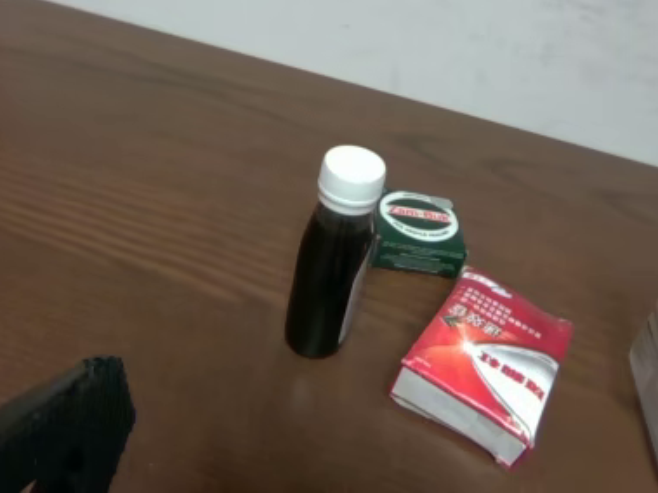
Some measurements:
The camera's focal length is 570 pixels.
Question: side-to-side offset of the red box at x=474, y=381 from fingertips
Answer: Right by 4.3 cm.

Question: How much approach distance remains between the fingertips and the bottle at x=332, y=261?
Answer: 15.2 cm.

Question: Robot, how far forward along the gripper's pointing direction is the red box at x=474, y=381 from your fingertips?
Answer: 12.9 cm.

